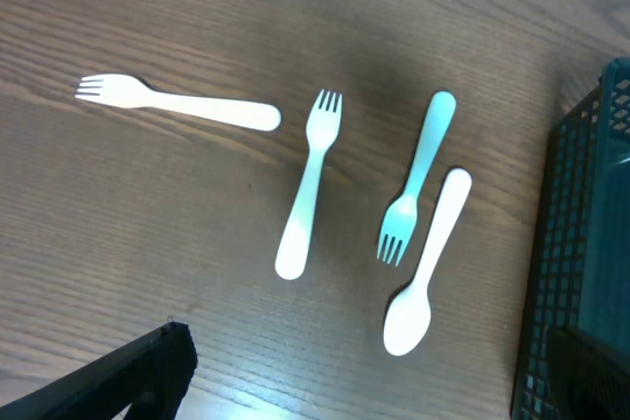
In the camera image, which side of the white fork at (120, 91), right or left, is the one nearer the gripper?

right

Which direction, left or right, do you sweep the white fork at (120, 91) to get it closer to the gripper, as the camera sees it?

right

